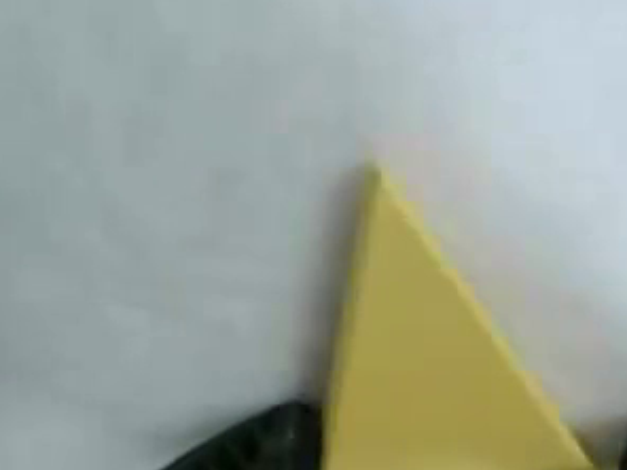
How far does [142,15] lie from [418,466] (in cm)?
6.3

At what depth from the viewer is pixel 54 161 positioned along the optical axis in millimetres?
108

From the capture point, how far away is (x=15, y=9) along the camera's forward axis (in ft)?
0.333

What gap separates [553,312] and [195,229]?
0.045m

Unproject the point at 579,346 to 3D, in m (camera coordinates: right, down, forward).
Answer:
(0.033, 0.014, 0.119)

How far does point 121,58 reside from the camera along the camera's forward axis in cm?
10.3

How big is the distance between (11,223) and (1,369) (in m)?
0.020

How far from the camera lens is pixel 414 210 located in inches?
4.45

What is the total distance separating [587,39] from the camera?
4.14 inches

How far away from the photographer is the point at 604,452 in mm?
122

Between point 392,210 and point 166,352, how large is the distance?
0.109 ft

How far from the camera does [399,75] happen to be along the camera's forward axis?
0.349 feet

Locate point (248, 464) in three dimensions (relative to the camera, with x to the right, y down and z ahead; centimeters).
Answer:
(-0.8, 2.7, 11.2)

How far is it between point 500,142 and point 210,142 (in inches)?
1.30

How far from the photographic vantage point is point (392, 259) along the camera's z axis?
0.372 feet

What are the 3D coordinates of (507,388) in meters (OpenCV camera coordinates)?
(0.024, 0.019, 0.117)

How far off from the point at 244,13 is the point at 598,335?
5.8 centimetres

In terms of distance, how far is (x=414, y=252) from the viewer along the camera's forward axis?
0.371 ft
